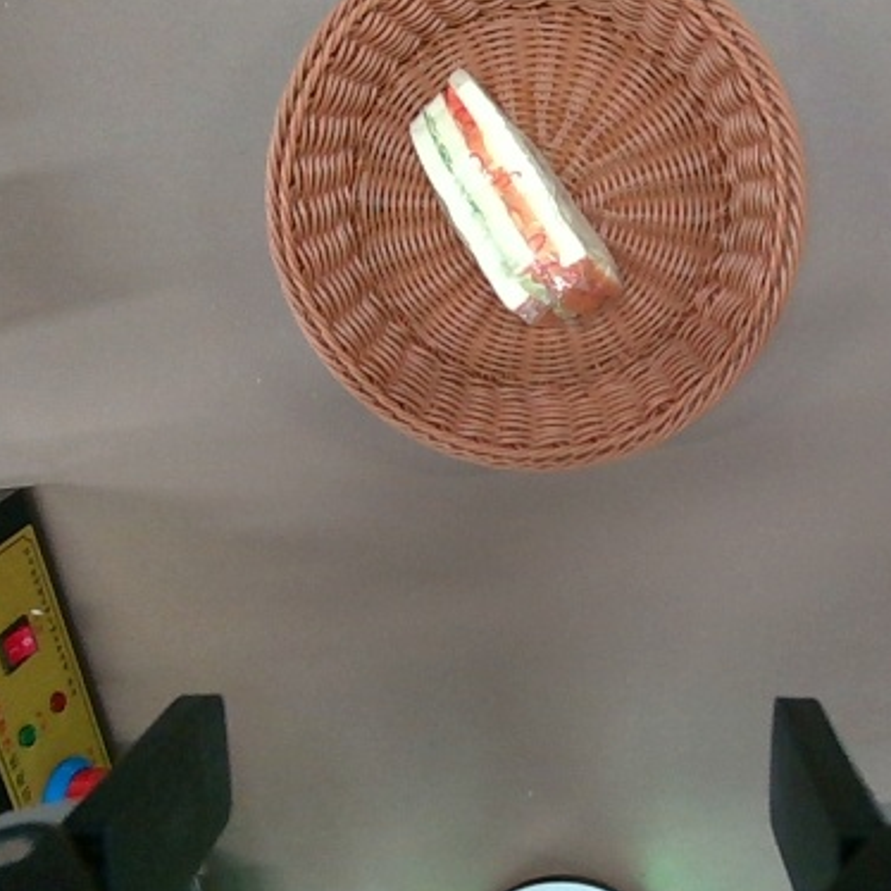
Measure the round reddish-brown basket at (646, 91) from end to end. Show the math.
True size ≈ 28.9 cm
Edges: (344, 1), (728, 385)
Size in the image = sqrt((728 - 344)^2 + (385 - 1)^2) = 543 px
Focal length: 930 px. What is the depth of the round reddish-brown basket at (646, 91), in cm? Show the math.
Depth = focal length * true size / size in the image = 930 * 28.9 / 543 = 49.5 cm
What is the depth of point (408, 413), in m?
0.540
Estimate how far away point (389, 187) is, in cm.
54.1
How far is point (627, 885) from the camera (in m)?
0.706
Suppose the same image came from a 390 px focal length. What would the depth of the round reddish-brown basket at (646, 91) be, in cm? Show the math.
Depth = focal length * true size / size in the image = 390 * 28.9 / 543 = 20.8 cm
